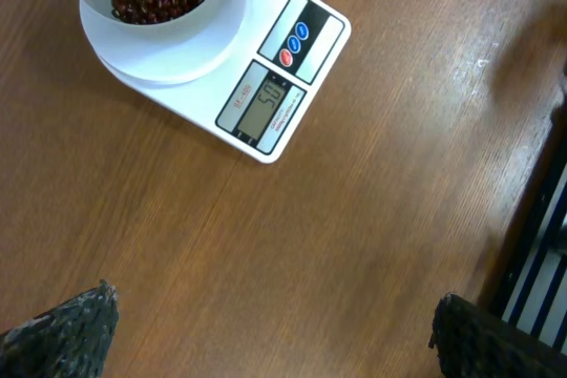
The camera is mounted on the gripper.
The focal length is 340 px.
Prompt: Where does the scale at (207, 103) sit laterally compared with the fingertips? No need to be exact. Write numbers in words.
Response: six centimetres left

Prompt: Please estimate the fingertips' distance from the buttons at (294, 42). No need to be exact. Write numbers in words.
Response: twenty-seven centimetres

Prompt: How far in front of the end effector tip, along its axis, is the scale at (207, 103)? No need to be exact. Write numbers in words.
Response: twenty-two centimetres

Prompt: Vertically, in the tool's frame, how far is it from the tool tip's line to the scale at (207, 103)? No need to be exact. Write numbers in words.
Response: one centimetre up

